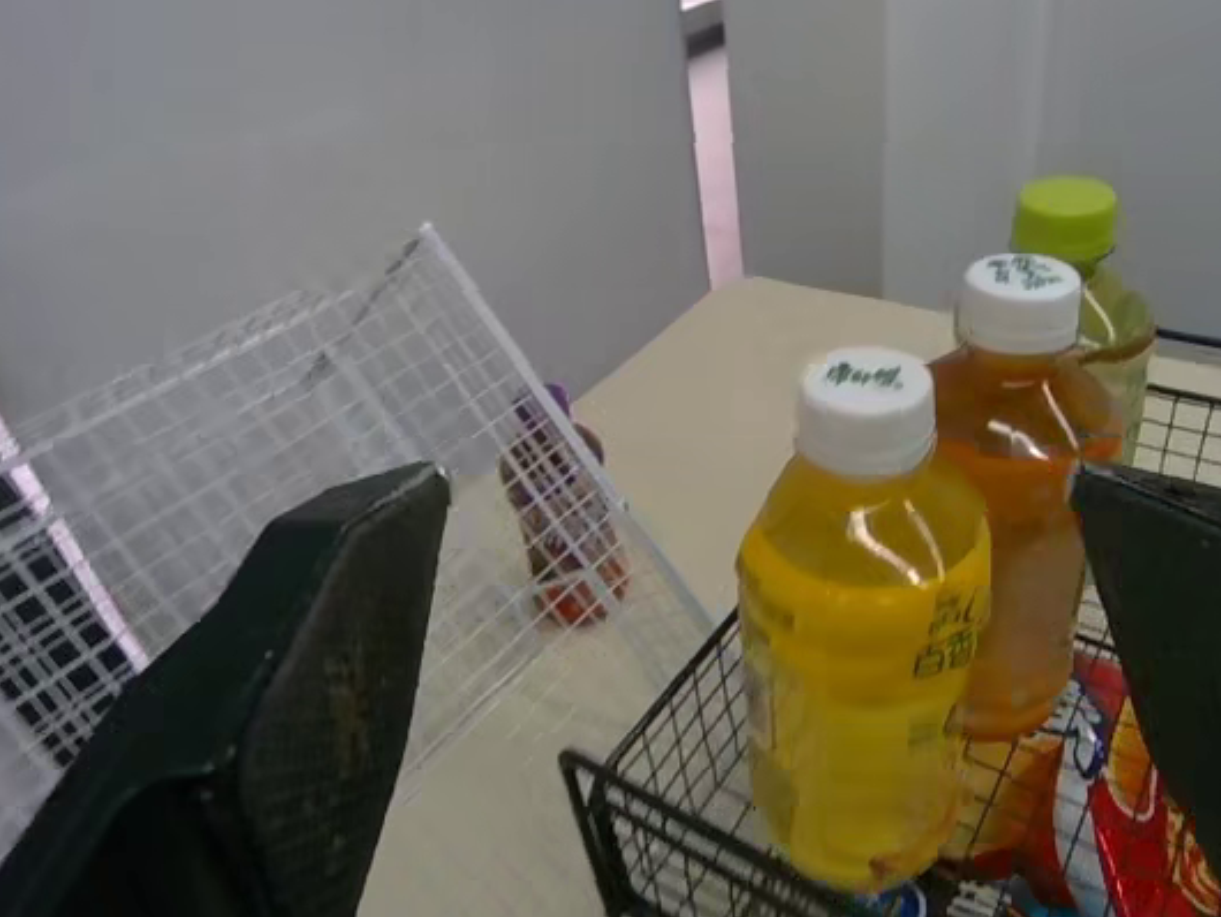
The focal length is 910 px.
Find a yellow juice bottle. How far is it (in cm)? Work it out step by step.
Location: (860, 567)
Edges: (742, 619), (984, 619)
Size in pixels = 984 - 742 = 242 px
Real size ≈ 5.9 cm
Distance from the camera = focal length · real size / size in pixels = 910 · 5.9 / 242 = 22.2 cm
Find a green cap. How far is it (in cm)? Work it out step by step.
Location: (1065, 215)
Edges: (1016, 214), (1112, 222)
Size in pixels = √((1112 - 1016)² + (222 - 214)²) = 96 px
Real size ≈ 2.8 cm
Distance from the camera = focal length · real size / size in pixels = 910 · 2.8 / 96 = 26.5 cm
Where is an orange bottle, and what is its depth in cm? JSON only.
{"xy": [1026, 411], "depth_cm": 23.9}
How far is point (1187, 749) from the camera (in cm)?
7.7
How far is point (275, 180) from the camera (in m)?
0.611
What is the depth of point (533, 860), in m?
0.422
